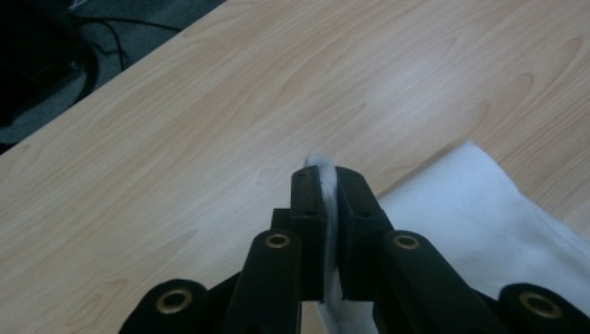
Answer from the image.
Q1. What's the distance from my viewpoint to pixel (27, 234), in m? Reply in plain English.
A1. The estimated depth of pixel (27, 234) from the camera is 0.283 m.

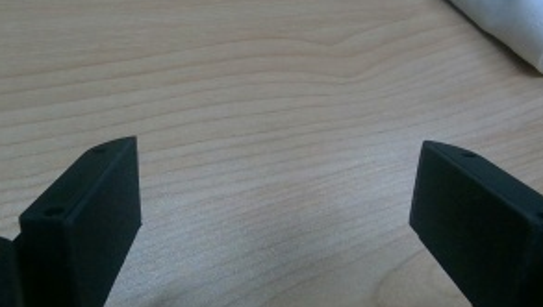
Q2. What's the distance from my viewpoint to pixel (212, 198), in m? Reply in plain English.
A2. The estimated depth of pixel (212, 198) from the camera is 0.136 m.

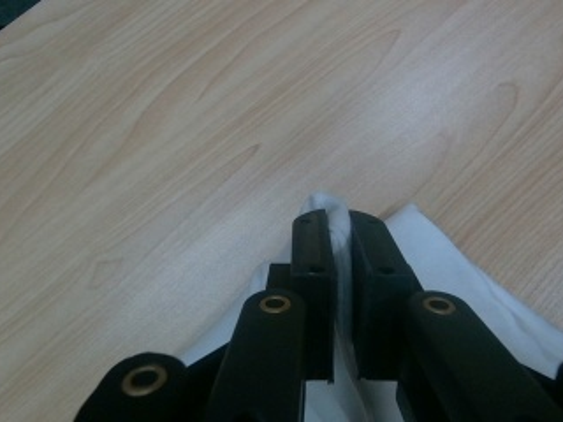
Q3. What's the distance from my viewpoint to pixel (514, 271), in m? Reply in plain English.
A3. The estimated depth of pixel (514, 271) from the camera is 0.159 m.

